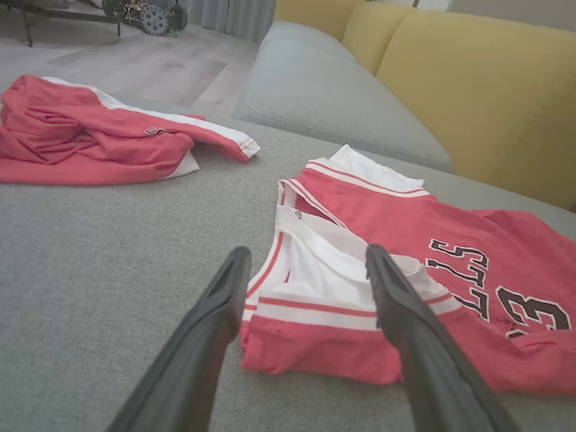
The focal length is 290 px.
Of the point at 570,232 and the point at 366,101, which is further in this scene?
the point at 366,101

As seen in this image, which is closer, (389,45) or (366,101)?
(366,101)

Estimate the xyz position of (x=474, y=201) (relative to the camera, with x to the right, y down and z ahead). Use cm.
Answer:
(27.9, -2.2, 42.1)

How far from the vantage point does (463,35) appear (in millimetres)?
889

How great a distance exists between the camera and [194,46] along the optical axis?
95.05 inches

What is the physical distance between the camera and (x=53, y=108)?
0.274 meters

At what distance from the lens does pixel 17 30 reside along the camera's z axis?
1.674 meters

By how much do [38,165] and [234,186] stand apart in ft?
0.550

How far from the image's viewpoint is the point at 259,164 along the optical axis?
354 mm

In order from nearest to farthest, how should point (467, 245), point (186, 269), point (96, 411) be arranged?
point (96, 411) → point (186, 269) → point (467, 245)

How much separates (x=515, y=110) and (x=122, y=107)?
0.768 meters

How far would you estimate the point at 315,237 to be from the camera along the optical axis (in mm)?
244

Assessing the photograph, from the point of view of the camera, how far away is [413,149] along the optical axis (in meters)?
0.696

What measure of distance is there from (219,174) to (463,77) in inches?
33.92

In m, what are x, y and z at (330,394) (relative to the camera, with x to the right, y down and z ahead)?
(0.027, 0.114, 0.179)

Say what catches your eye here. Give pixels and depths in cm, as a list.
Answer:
- jersey (402, 209): 32.4 cm

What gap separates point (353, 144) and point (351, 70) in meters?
0.726

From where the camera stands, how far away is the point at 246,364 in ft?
0.562
